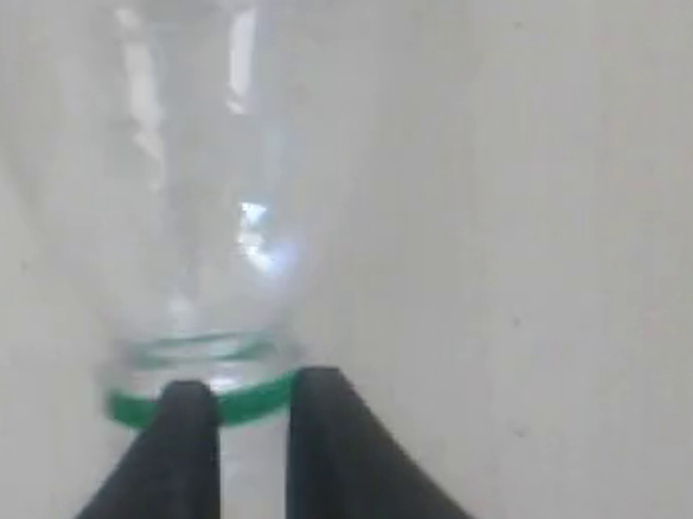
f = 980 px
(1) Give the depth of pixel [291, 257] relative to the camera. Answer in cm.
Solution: 18.3 cm
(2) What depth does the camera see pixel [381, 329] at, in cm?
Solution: 18.0 cm
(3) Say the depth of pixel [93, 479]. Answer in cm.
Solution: 20.8 cm
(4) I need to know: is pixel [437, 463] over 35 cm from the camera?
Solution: no
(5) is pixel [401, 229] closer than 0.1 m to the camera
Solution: no
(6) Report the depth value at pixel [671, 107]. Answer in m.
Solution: 0.157 m
